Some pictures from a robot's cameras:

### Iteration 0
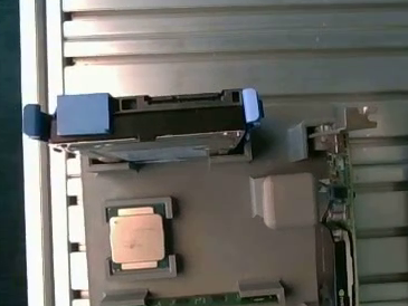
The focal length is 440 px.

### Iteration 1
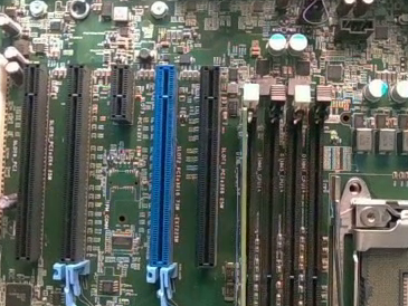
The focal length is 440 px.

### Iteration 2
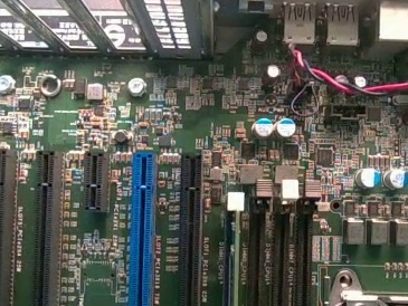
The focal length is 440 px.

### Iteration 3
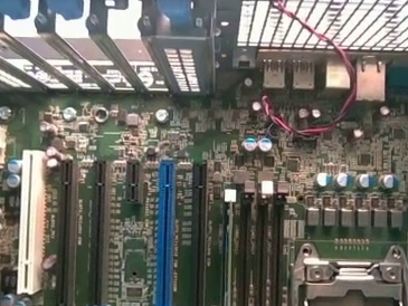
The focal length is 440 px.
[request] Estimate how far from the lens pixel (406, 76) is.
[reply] approximately 273 mm
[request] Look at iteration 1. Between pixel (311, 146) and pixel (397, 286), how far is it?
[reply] approximately 74 mm
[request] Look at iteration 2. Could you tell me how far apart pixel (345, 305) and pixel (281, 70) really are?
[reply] approximately 106 mm
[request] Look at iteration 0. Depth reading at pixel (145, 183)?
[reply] approximately 371 mm
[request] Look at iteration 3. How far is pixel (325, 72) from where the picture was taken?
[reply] approximately 256 mm
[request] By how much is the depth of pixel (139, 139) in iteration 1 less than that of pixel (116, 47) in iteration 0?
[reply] 181 mm
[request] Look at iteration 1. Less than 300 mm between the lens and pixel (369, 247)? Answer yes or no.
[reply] yes
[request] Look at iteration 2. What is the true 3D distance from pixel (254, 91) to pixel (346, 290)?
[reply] approximately 97 mm
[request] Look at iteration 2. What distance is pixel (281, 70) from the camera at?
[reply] approximately 197 mm
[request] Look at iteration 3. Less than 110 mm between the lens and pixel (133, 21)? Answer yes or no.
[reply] no
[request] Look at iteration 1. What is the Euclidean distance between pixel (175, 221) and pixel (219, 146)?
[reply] approximately 40 mm
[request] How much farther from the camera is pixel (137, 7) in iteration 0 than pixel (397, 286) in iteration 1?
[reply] 199 mm
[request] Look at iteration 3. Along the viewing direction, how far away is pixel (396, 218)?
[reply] approximately 267 mm
